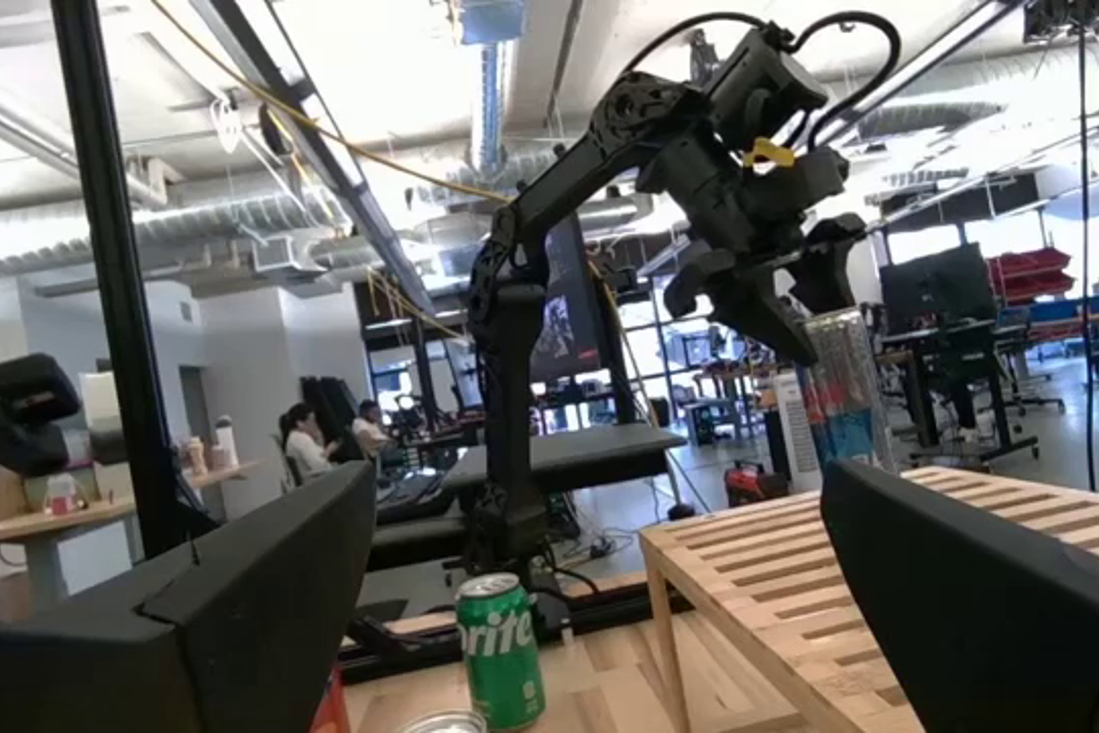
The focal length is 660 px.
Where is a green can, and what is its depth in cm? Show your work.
Pixel: (493, 603)
Edge pixels: (465, 658), (537, 646)
Apparent size = sqrt((537 - 465)^2 + (658 - 646)^2) = 73 px
Real size ≈ 6.3 cm
Depth = focal length * real size / apparent size = 660 * 6.3 / 73 = 57.0 cm
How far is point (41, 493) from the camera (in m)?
2.411
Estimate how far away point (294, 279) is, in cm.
533.4
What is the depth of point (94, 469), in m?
2.491
